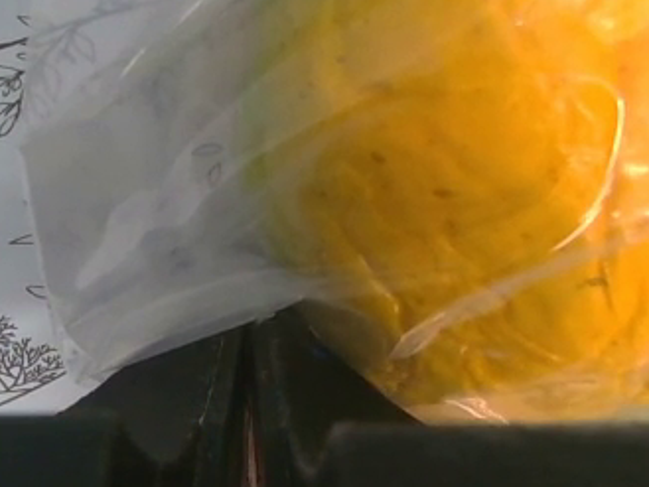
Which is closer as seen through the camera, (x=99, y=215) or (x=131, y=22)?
(x=131, y=22)

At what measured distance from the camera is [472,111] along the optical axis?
0.09 m

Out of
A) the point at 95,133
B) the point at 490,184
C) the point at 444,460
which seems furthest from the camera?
the point at 95,133

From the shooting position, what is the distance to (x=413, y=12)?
0.306 ft

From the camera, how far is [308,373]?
0.304ft

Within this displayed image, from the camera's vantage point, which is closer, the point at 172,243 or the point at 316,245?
the point at 316,245

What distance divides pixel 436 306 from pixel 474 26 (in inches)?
1.40

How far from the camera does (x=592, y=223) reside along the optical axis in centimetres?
9.5

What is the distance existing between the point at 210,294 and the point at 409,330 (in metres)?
0.03

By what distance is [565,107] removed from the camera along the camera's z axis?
0.09m

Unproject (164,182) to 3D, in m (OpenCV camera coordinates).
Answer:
(-0.026, -0.010, 0.124)

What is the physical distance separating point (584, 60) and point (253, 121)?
0.04 m

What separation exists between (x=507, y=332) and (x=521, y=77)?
0.03m

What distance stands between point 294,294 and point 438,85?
0.121ft

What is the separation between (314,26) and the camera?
100 mm

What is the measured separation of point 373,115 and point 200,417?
4.2cm

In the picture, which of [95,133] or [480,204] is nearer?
[480,204]

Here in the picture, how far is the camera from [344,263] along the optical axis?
0.10 meters

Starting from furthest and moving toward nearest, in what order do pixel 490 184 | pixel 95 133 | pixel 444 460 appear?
pixel 95 133 → pixel 490 184 → pixel 444 460

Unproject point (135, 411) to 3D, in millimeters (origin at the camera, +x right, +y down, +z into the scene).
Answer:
(-19, 17, 79)

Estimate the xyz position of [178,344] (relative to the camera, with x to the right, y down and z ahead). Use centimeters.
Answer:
(-1.9, 1.3, 10.1)

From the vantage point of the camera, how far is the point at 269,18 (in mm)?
105

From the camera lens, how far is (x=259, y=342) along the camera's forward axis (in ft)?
0.34
